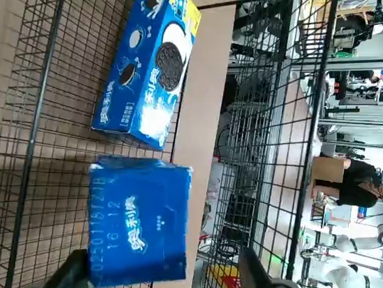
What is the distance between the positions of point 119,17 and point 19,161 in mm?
190

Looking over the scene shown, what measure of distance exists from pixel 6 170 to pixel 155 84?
0.505 ft

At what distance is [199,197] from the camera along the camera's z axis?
54.4 cm

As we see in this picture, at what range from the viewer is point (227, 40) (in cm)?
58.2

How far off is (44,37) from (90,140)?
10.4 centimetres

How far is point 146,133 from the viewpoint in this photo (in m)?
0.275

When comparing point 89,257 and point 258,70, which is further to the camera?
point 258,70

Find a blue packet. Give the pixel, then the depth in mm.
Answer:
(140, 221), 130 mm

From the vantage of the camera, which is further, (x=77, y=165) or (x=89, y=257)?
(x=77, y=165)

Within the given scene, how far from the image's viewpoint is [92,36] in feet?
0.925

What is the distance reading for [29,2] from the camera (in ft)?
0.737

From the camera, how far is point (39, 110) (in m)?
0.170

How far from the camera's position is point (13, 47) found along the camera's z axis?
0.216 m

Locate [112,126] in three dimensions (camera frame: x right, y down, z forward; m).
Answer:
(-0.077, -0.017, 0.266)

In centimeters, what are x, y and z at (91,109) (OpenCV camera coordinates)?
(-10.5, -3.6, 28.6)

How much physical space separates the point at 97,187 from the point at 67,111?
167 millimetres

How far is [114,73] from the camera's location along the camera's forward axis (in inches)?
11.33

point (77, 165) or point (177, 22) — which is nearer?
point (77, 165)
